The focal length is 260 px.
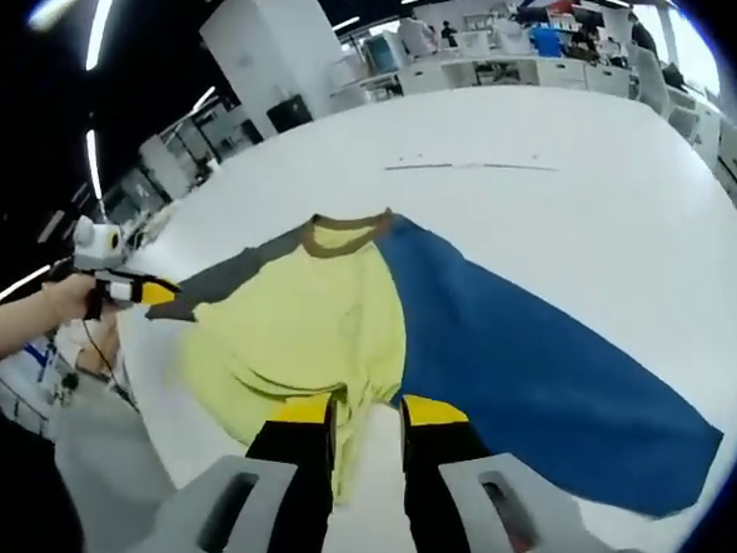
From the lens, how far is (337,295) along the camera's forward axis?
27.2 centimetres

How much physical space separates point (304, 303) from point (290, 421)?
206 millimetres

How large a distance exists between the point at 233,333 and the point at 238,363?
5.0cm

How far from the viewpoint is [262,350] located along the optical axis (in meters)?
0.256

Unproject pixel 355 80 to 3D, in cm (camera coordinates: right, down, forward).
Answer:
(-11.4, -186.4, 201.9)

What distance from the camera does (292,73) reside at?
2051mm

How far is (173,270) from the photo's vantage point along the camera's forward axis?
1.848 feet

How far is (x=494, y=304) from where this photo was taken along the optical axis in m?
0.200

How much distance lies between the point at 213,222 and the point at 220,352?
51.8 centimetres

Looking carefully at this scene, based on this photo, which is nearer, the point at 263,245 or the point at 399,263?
the point at 399,263

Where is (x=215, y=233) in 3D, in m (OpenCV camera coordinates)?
(-0.379, -0.109, 0.576)

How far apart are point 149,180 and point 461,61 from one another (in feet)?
19.591

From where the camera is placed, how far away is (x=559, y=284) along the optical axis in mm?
186

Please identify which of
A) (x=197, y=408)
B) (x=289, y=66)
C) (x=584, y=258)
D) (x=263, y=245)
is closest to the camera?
(x=584, y=258)

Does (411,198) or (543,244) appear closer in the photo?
(543,244)

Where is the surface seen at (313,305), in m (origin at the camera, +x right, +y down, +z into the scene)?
(-0.058, 0.031, 0.276)

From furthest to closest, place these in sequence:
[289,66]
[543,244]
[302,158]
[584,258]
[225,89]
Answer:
[225,89] > [289,66] > [302,158] > [543,244] > [584,258]

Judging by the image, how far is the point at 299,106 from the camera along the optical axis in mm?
2268

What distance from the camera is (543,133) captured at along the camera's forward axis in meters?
0.350

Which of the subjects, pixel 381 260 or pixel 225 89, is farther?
pixel 225 89

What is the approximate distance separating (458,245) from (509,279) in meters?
0.068

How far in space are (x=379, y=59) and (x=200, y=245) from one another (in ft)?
7.245

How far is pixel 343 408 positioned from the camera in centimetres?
18.1
